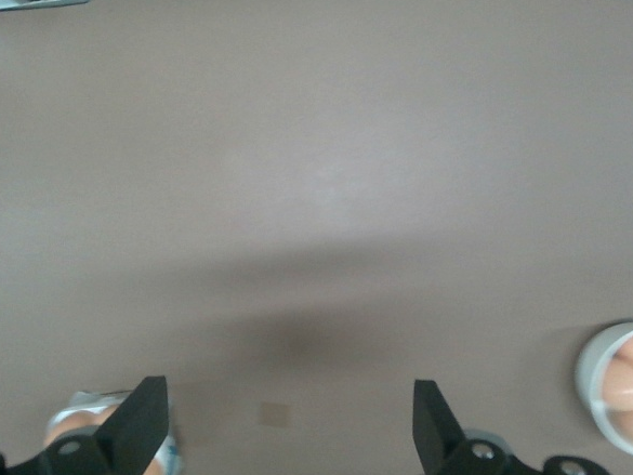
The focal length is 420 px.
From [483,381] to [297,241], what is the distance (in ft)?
0.74

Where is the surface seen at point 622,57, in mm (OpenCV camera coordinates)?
(287, -168, 384)

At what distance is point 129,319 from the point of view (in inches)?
16.15

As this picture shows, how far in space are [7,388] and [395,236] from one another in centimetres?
41.3

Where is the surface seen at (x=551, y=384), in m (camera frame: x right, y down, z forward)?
(0.227, 0.142, 0.399)

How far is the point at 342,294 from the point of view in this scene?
1.321ft

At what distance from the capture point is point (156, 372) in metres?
0.41

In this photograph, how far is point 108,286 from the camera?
1.343ft

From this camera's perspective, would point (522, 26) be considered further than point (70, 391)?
No

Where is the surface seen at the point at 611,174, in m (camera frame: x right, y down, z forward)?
(0.280, -0.060, 0.389)

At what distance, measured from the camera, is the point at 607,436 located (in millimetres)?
362

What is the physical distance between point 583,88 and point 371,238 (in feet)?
0.80

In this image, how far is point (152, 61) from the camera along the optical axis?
39.8 cm

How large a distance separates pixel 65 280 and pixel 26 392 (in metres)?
0.12

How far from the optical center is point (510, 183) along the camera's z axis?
393 mm

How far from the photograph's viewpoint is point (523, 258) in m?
0.40

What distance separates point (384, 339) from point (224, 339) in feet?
0.51

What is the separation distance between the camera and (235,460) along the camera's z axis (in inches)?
16.27

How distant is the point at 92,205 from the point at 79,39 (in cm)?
15.9
